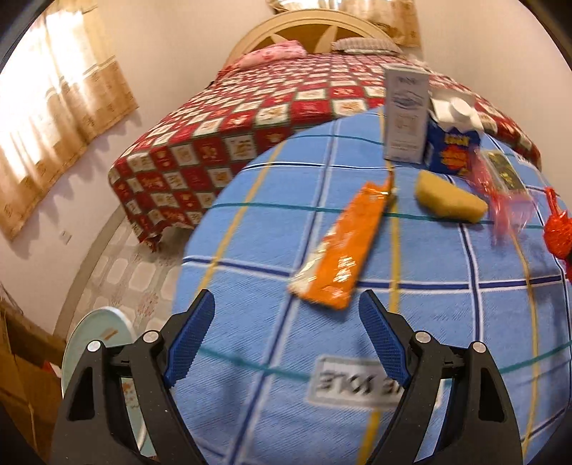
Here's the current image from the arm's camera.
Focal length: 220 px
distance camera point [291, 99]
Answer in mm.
roughly 516 mm
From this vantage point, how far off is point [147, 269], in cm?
roughly 104.8 cm
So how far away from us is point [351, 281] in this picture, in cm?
roughly 14.8 cm
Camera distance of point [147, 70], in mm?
roughly 1397 mm
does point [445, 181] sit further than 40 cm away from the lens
nope
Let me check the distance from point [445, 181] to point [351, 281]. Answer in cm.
roughly 14.5 cm
